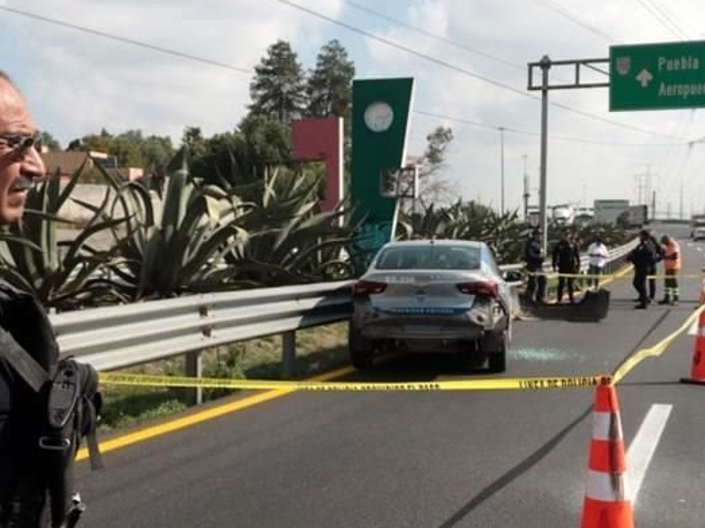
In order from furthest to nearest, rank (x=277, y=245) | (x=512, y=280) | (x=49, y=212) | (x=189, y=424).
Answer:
(x=512, y=280) → (x=277, y=245) → (x=49, y=212) → (x=189, y=424)

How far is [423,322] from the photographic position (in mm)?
10254

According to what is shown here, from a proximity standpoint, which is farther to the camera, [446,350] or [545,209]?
[545,209]

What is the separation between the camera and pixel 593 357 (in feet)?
41.1

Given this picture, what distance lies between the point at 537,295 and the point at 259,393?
13.0 metres

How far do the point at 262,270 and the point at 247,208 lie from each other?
103 centimetres

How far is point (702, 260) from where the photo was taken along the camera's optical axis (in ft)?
161

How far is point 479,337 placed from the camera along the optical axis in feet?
33.8

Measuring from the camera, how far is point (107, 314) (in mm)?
7500

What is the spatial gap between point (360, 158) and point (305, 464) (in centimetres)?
1461

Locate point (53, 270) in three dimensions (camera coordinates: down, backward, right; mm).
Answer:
(61, -9337, -2828)

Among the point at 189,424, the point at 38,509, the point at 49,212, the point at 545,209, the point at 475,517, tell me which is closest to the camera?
the point at 38,509

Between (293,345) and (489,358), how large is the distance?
2.28m

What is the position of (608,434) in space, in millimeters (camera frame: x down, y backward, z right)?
(720, -4102, 1082)

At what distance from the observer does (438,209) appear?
26040 millimetres

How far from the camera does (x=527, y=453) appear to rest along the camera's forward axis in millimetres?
6991

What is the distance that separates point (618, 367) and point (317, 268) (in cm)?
547

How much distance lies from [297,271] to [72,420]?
11896mm

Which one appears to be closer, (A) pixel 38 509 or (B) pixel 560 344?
(A) pixel 38 509

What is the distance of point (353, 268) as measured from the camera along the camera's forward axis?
16958 mm

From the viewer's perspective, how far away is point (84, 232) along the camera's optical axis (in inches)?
347

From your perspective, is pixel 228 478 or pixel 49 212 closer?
pixel 228 478

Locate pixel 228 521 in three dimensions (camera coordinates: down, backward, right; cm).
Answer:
(139, -524, -67)
